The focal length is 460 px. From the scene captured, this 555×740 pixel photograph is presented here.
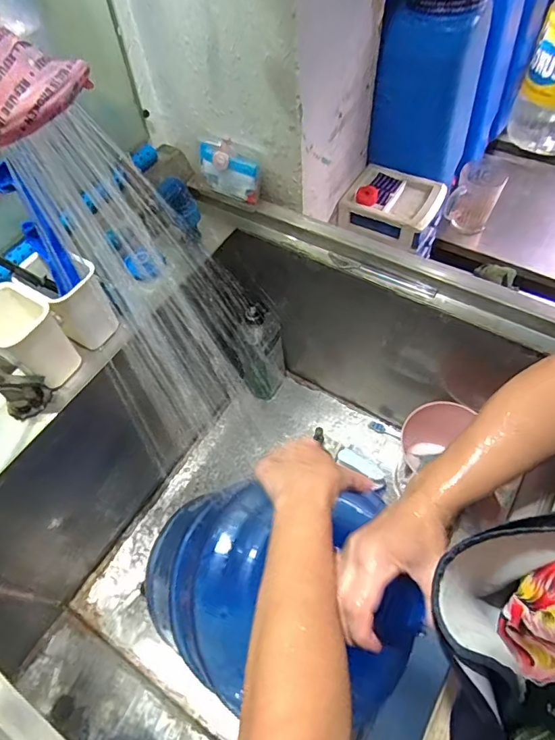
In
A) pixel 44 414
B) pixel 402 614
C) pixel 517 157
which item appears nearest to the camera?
pixel 402 614

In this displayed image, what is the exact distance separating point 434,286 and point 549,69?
2.297 feet

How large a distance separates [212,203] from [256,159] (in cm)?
10.8

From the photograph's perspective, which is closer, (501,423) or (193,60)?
(501,423)

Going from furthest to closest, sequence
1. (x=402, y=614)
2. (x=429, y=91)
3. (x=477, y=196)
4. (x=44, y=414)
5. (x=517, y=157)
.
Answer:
(x=517, y=157)
(x=477, y=196)
(x=429, y=91)
(x=44, y=414)
(x=402, y=614)

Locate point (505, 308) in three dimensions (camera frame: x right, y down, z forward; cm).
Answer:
(29.1, -7.9, 58.5)

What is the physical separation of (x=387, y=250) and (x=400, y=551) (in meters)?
0.414

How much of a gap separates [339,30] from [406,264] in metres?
0.316

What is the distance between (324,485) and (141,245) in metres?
0.442

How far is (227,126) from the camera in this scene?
2.206ft

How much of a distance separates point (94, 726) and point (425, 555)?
27.21 inches

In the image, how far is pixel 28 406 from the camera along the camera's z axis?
56.8 centimetres

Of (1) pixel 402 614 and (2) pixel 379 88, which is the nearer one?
(1) pixel 402 614

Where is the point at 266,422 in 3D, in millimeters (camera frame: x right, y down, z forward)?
(-23, 108, 943)

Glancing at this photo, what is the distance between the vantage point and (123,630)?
0.772 metres

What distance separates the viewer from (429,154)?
0.903 m

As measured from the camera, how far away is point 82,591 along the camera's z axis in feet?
2.654

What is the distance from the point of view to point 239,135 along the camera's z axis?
0.673 m

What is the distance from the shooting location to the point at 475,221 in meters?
0.966

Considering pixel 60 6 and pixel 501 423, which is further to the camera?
pixel 60 6

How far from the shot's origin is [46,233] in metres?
0.597

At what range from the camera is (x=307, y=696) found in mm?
289

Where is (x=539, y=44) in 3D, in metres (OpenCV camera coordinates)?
(0.563, -0.699, 0.984)
